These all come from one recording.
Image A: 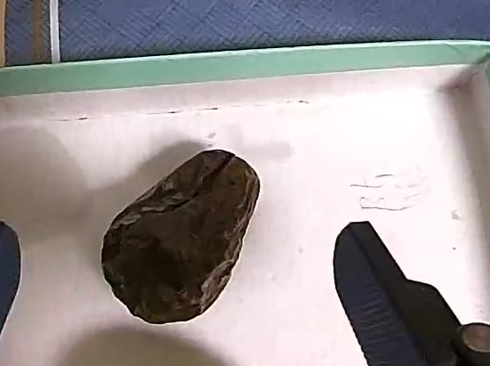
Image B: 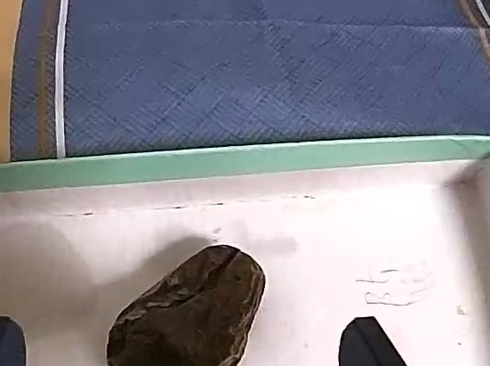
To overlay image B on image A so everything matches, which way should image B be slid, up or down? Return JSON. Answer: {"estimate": "up"}
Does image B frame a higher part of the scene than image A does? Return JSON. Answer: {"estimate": "yes"}
